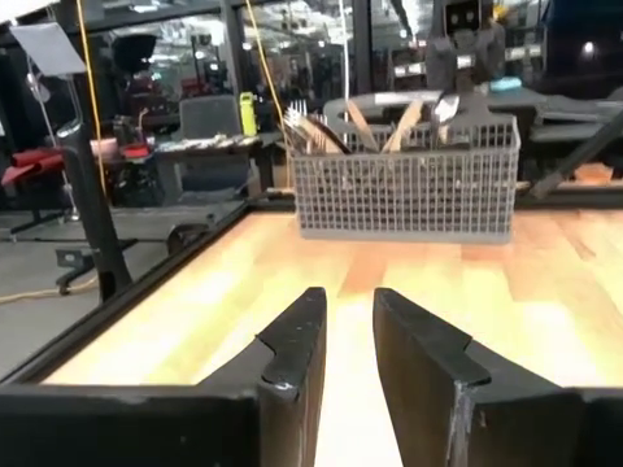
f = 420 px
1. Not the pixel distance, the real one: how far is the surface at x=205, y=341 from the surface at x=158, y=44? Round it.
405 centimeters
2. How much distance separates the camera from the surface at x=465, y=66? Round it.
52 centimeters
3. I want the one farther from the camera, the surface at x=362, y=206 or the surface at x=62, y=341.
The surface at x=362, y=206
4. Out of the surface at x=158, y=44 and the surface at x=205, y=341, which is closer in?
The surface at x=205, y=341
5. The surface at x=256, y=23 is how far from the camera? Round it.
342 centimeters
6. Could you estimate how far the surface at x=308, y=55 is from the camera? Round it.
360 centimeters
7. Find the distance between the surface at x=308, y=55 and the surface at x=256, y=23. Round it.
49 centimeters
